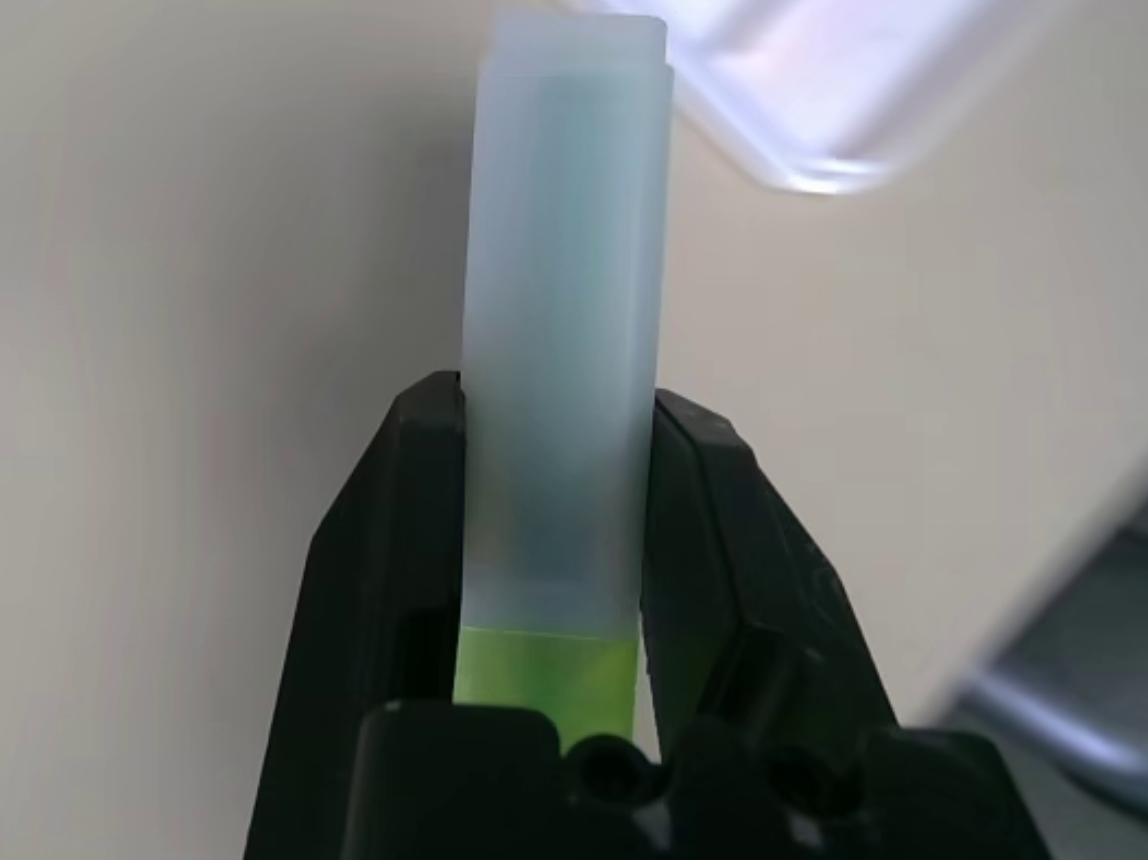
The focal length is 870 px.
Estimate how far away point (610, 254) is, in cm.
10.6
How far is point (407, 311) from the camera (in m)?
0.172
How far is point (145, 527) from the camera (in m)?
0.171
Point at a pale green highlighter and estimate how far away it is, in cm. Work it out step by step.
Position in the image: (566, 230)
Endpoints: (463, 373), (653, 384)
Span in pixels = sqrt((653 - 463)**2 + (384 - 373)**2) = 190 px
Physical span ~ 2.4 cm
Distance from the camera = focal length * physical span / span in pixels = 870 * 2.4 / 190 = 11.0 cm
